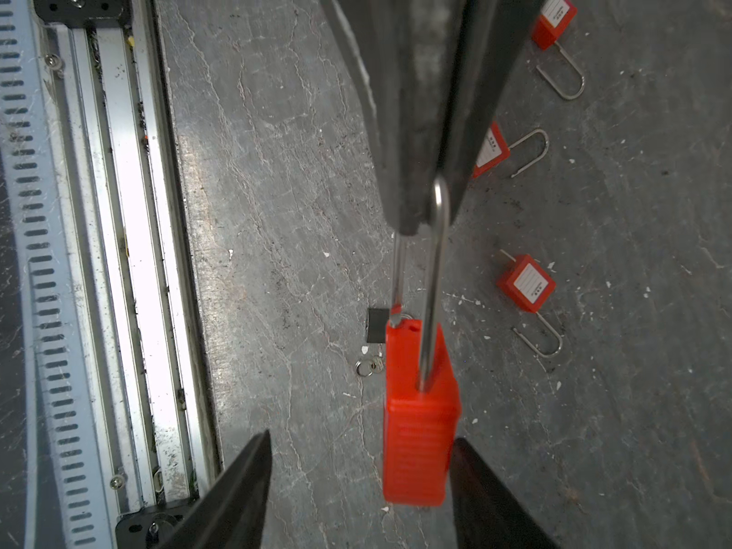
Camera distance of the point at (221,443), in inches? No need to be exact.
12in.
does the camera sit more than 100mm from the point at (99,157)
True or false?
True.
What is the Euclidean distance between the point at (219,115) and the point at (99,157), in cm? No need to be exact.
11cm.
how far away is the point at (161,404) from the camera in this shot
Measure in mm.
285mm.
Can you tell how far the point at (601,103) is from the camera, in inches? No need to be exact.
14in.
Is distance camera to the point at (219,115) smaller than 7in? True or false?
False.
